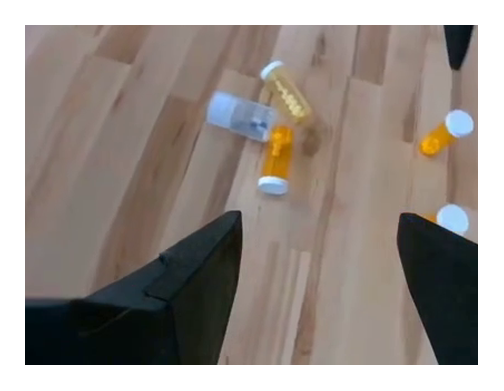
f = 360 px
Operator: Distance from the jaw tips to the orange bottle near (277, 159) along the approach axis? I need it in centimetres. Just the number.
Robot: 23.1
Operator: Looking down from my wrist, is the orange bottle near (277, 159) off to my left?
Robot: Yes
